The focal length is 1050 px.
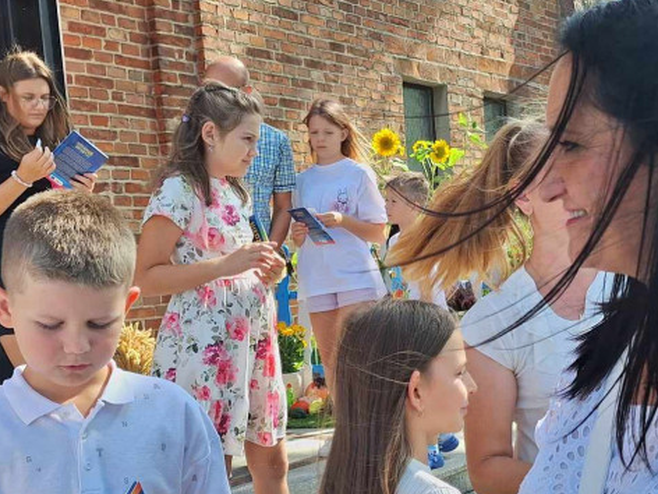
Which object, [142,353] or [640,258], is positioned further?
[142,353]

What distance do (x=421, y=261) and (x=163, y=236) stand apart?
59.1 inches

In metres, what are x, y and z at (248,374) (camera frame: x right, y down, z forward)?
(-0.32, 0.51, 4.15)

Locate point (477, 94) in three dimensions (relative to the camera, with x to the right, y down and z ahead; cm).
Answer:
(158, -160, 1119)

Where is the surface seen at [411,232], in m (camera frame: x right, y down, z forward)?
(0.22, -0.04, 2.78)

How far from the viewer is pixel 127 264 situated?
233 cm

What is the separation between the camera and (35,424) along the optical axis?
85.2 inches

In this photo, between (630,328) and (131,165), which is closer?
(630,328)

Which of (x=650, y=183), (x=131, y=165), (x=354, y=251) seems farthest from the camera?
(x=131, y=165)

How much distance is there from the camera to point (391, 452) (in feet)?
7.62

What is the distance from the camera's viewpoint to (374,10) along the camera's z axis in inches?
386

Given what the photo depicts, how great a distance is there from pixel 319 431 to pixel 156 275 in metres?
3.35

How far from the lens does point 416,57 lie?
10.3m

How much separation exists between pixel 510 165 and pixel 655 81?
1.72m

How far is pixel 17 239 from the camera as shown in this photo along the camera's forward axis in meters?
2.26

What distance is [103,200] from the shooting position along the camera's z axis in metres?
2.54

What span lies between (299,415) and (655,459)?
6972 millimetres

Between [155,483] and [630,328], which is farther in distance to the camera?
[155,483]

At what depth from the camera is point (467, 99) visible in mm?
10986

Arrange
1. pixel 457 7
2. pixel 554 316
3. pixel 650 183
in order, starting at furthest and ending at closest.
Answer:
pixel 457 7
pixel 554 316
pixel 650 183

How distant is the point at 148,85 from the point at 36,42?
1793mm

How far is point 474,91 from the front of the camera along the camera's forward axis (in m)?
11.2

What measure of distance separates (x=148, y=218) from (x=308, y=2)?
17.4 ft
